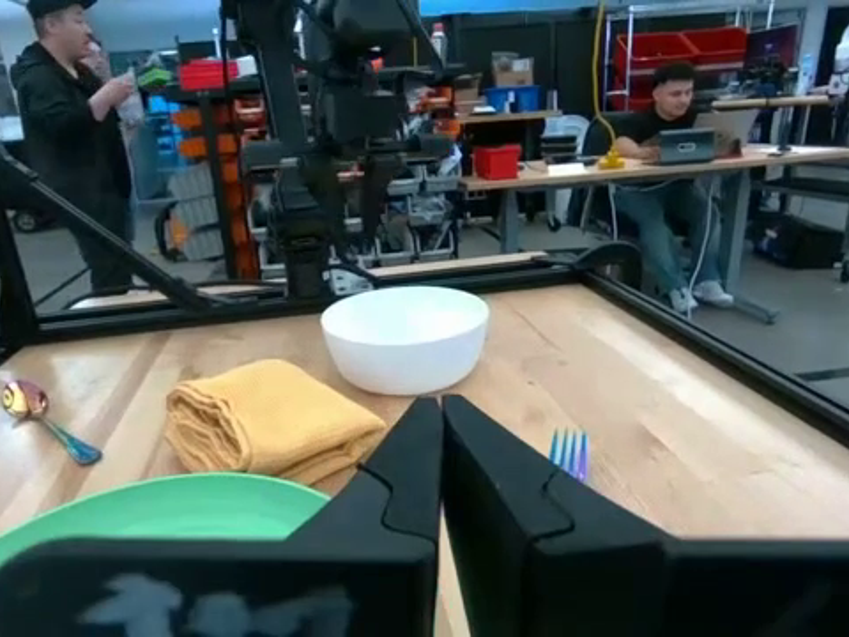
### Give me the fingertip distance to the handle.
43.1 cm

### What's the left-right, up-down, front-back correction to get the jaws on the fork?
12.0 cm to the right / 16.5 cm down / 24.9 cm forward

